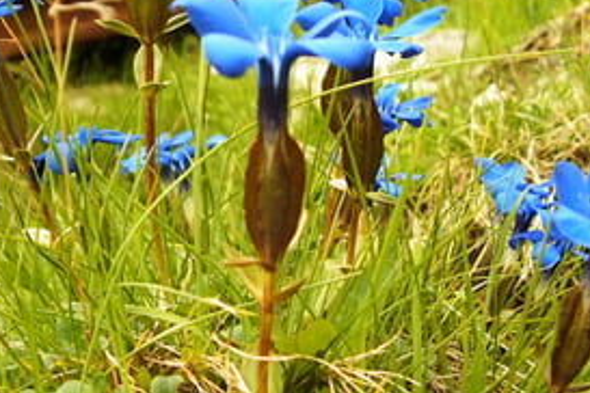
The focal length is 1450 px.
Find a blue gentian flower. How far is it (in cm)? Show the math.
Position in the image: (264, 42)
Opposite edges: (173, 5), (359, 68)
Apparent span = √((359 − 173)² + (68 − 5)²) = 196 px
Real span ≈ 2.2 cm
Depth = focal length × real span / apparent span = 1450 × 2.2 / 196 = 16.3 cm
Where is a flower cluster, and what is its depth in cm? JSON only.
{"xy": [580, 212], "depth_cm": 17.5}
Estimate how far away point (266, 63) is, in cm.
16.3
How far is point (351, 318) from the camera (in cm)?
19.9
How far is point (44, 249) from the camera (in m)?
0.212
